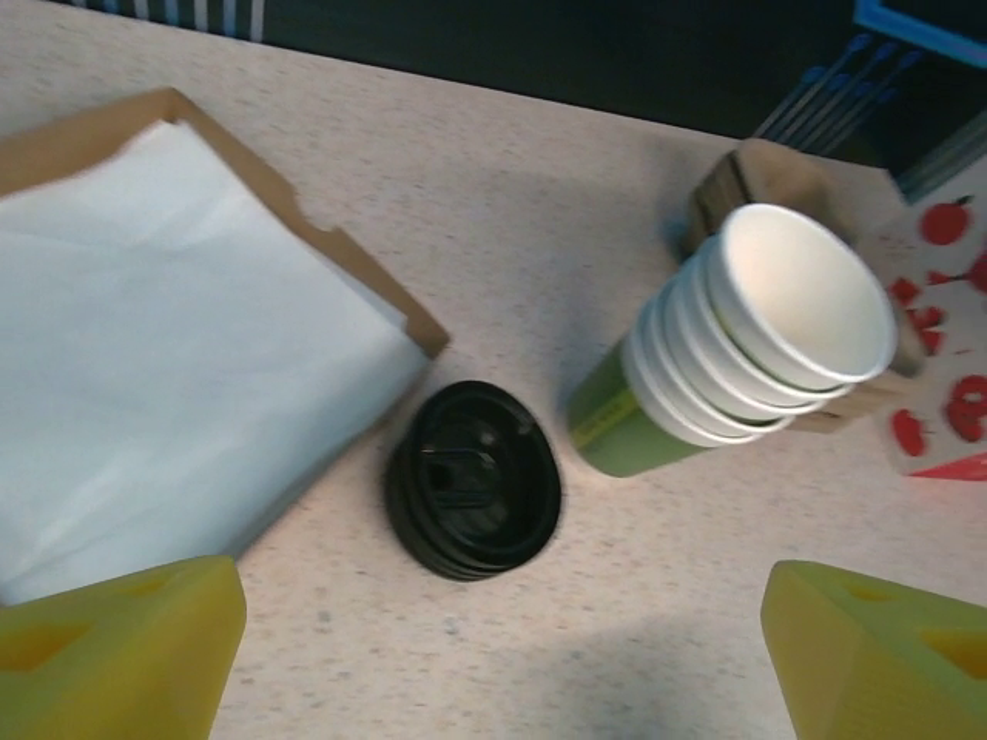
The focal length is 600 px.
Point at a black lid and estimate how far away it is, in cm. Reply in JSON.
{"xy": [474, 486], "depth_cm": 29.4}
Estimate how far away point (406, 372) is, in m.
0.34
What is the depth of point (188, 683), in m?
0.08
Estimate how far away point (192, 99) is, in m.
0.40
